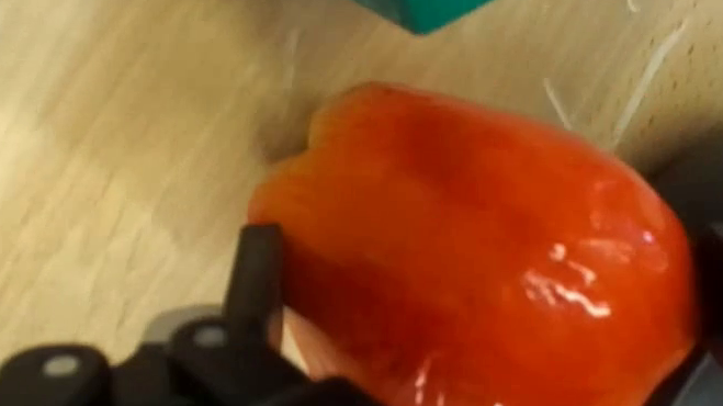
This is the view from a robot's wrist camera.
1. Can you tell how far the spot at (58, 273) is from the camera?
about 6.7 inches
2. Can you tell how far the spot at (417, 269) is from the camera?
about 5.3 inches
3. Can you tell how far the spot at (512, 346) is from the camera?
about 5.1 inches
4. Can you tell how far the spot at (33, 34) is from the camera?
about 5.9 inches
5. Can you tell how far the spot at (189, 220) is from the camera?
about 7.1 inches
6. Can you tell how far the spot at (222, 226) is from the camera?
about 7.2 inches
